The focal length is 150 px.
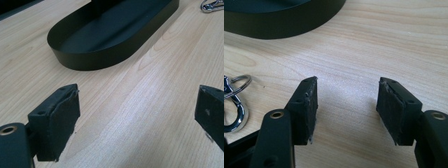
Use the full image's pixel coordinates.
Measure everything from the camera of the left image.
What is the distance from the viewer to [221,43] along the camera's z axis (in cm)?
20.0

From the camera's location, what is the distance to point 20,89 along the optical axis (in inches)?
8.57

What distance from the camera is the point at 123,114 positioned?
156 mm

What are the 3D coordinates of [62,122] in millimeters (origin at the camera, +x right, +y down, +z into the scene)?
(-23, 18, 74)

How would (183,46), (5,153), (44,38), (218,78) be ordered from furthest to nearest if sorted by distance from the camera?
(44,38) → (183,46) → (218,78) → (5,153)

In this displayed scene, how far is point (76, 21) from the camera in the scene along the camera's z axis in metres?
0.299

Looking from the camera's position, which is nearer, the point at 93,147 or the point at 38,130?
the point at 38,130

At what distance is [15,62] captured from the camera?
0.270 meters

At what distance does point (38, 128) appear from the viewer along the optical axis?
65mm

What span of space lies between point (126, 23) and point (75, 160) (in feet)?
0.809

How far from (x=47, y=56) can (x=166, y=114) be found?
0.217 m

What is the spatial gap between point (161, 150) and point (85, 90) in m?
0.110

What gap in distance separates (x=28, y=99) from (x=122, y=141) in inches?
5.38

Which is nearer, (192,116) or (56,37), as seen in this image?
(192,116)

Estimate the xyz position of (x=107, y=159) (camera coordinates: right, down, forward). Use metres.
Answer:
(-0.004, 0.064, 0.130)

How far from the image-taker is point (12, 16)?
1.502 ft

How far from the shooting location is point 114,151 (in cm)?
13.3
